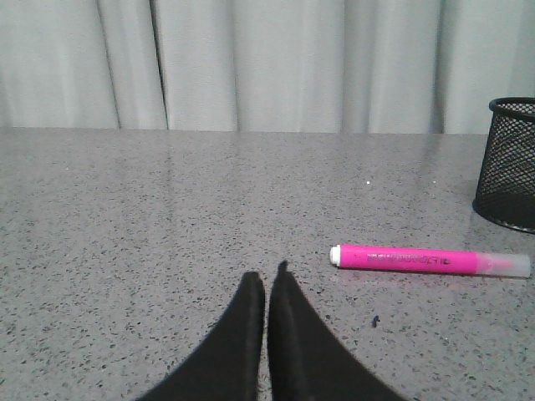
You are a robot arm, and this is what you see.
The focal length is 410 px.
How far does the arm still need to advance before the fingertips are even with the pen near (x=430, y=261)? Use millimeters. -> Around 145 millimeters.
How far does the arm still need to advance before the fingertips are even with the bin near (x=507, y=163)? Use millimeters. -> Around 224 millimeters.
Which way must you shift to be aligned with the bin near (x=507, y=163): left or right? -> Right.
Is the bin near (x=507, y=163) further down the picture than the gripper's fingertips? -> No.
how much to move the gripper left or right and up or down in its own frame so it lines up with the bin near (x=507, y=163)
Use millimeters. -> Right 199 millimeters and down 32 millimeters.
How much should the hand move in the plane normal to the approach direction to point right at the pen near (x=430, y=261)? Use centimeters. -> Right 11.2 centimeters and down 7.6 centimeters.
